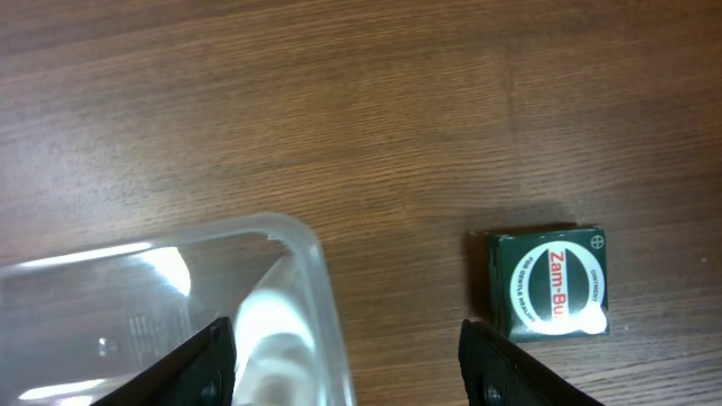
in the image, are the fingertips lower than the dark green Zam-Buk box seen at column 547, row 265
Yes.
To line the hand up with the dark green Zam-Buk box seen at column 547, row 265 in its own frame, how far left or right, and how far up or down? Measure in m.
Right: 0.109 m and down: 0.049 m.
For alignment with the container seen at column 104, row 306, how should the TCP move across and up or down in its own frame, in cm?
Left: 16.3 cm and down: 8.6 cm.
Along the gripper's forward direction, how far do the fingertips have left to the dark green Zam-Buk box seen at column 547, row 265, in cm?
Around 10.4 cm.
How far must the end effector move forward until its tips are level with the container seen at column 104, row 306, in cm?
Around 11.0 cm.
